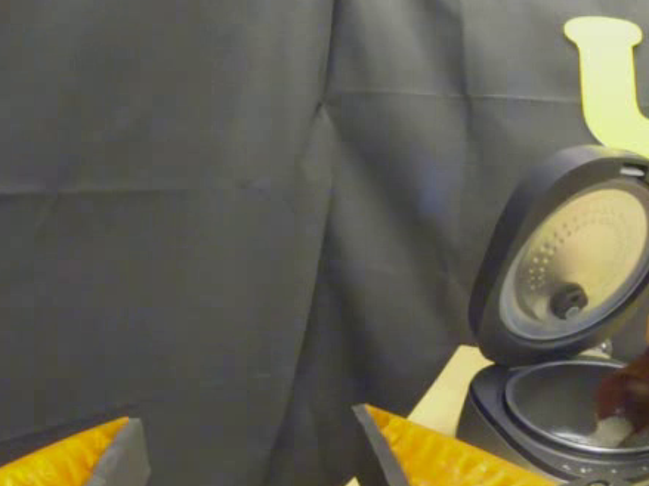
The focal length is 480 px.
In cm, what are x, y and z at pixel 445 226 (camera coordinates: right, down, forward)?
(25.9, -3.4, 98.5)

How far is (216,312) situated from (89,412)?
303mm

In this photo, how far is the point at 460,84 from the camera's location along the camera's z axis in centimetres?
93.7

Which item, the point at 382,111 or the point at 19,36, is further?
the point at 382,111

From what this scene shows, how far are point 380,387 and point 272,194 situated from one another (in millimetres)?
592

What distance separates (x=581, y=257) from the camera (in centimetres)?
47.1

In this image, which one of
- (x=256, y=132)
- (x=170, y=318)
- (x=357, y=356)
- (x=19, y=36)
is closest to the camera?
(x=19, y=36)

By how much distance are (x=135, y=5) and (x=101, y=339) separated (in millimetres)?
578

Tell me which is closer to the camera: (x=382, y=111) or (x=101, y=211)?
(x=101, y=211)

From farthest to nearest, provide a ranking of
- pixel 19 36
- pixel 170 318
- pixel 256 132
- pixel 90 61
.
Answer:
pixel 256 132 → pixel 170 318 → pixel 90 61 → pixel 19 36

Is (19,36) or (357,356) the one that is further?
(357,356)

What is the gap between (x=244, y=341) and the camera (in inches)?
35.19

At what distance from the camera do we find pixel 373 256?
105.3 cm

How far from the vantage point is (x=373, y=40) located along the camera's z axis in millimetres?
991

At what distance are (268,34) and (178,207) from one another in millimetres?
448

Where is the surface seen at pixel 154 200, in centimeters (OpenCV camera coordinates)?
(-25.6, -7.1, 67.8)

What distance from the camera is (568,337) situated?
1.681 ft

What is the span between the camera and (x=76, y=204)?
0.567 metres

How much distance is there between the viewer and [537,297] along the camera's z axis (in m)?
0.494

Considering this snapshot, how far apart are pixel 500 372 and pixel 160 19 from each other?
0.744 m

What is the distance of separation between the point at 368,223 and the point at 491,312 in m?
0.584

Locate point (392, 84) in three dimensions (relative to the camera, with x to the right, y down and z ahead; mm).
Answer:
(160, -390, 986)

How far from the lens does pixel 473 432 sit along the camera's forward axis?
1.484ft
